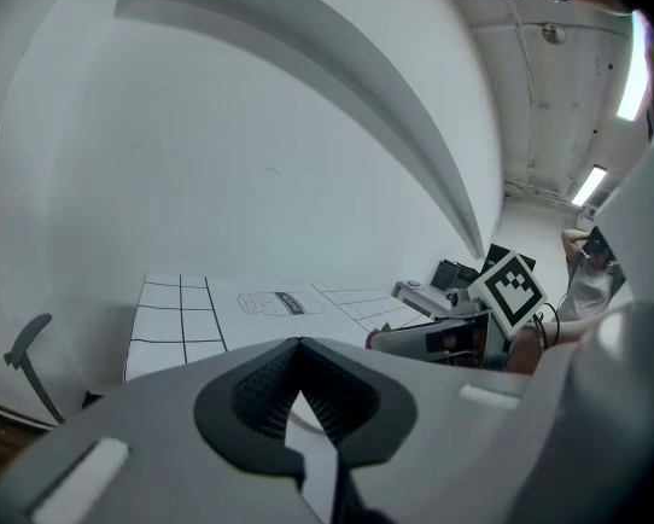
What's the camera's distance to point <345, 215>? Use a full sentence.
In camera coordinates, point <345, 215> has a depth of 65.0 cm.
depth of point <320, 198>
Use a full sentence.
From where the picture was taken, point <320, 198> is about 55.9 cm away.
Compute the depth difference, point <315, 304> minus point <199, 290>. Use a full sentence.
How much farther point <315, 304> is than point <199, 290> from the camera: 13.8 cm.
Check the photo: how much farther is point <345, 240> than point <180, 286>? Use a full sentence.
Behind point <180, 286>, at a greater camera distance, sits point <345, 240>, by 43.0 cm.
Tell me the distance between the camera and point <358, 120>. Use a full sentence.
By my estimate, point <358, 120> is 52.8 cm from the camera.
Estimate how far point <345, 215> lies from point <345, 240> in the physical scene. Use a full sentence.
Point <345, 215> lies at a distance from point <345, 240> of about 10.0 cm.
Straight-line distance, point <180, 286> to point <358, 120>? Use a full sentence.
From point <180, 286> to point <358, 120> it is 70.7 cm.
